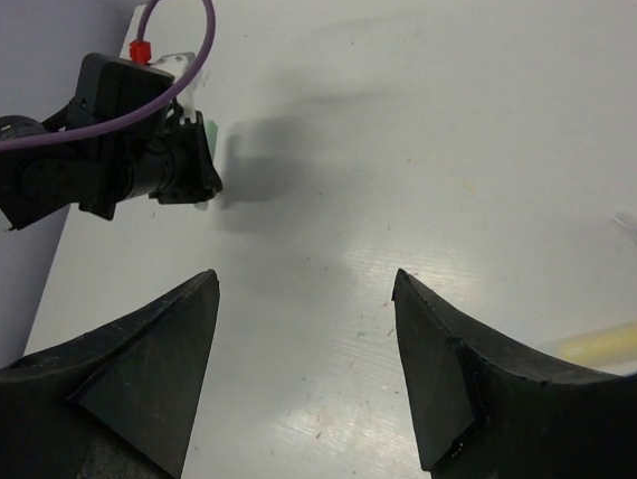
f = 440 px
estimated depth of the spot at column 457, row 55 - 457 mm.
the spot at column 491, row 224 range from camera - 401 mm.
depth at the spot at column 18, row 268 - 733 mm.
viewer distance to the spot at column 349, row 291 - 455 mm.
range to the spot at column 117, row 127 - 336 mm.
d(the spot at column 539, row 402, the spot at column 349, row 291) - 406 mm.
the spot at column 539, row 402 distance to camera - 51 mm.
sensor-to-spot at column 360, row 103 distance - 504 mm.
